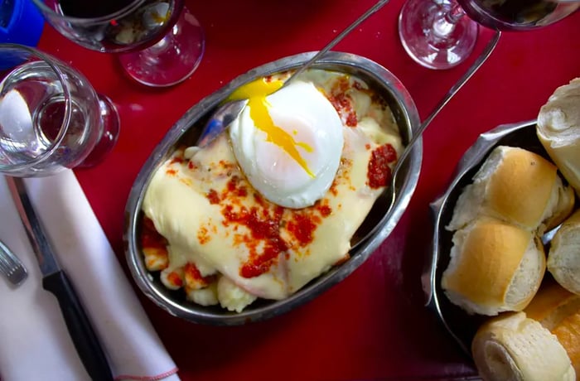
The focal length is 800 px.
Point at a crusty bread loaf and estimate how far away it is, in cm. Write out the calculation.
Position in the image: (514, 192)
Edges: (460, 195), (571, 189)
Apparent size = sqrt((571 - 460)^2 + (195 - 189)^2) = 111 px
True size: about 7.4 cm
Depth = focal length * true size / apparent size = 800 * 7.4 / 111 = 53.3 cm
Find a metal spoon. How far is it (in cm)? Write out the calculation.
Position in the image: (437, 112)
Edges: (385, 214), (498, 31)
Apparent size = sqrt((498 - 385)^2 + (214 - 31)^2) = 215 px
True size: about 14.8 cm
Depth = focal length * true size / apparent size = 800 * 14.8 / 215 = 55.1 cm
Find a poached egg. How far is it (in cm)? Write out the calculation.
Position in the image: (287, 142)
Edges: (267, 79), (308, 204)
Apparent size = sqrt((308 - 267)^2 + (204 - 79)^2) = 132 px
True size: about 9.0 cm
Depth = focal length * true size / apparent size = 800 * 9.0 / 132 = 54.5 cm
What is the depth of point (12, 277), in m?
0.57
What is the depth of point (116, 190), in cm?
60.4
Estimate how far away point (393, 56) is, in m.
0.62
